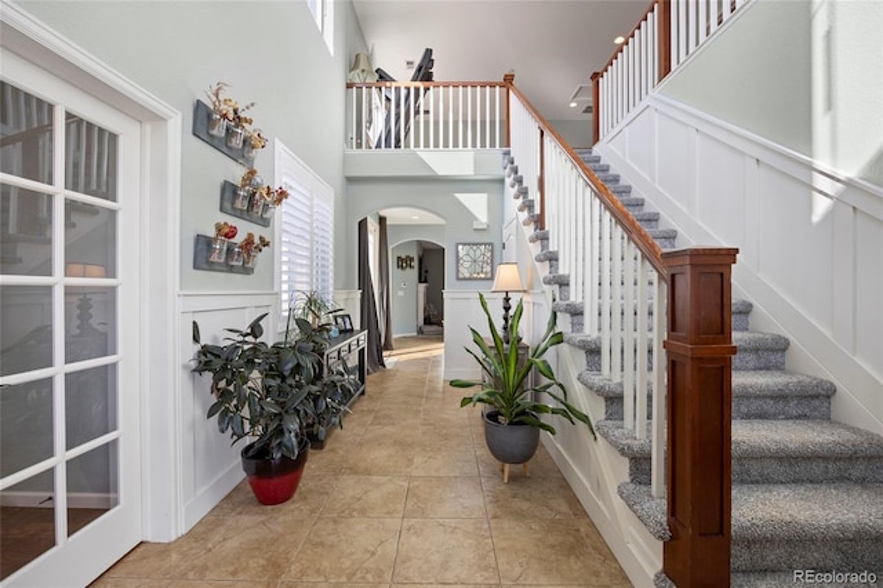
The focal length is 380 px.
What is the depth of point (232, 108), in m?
1.992
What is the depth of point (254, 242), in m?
2.229
